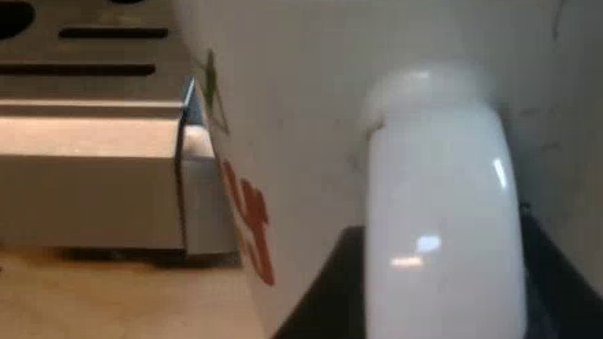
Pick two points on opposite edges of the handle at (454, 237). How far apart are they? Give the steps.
Real size ≈ 1.7 cm
Edges: (364, 237), (521, 237)
Size in the image = 521 − 364 = 157 px
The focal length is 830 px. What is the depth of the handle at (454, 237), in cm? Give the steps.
Distance from the camera = focal length × real size ÷ size in the image = 830 × 1.7 ÷ 157 = 9.0 cm
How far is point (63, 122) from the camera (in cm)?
24.3
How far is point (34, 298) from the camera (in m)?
0.266
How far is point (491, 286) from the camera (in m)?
0.083
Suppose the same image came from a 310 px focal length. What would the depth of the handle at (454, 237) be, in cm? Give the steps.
Distance from the camera = focal length × real size ÷ size in the image = 310 × 1.7 ÷ 157 = 3.4 cm
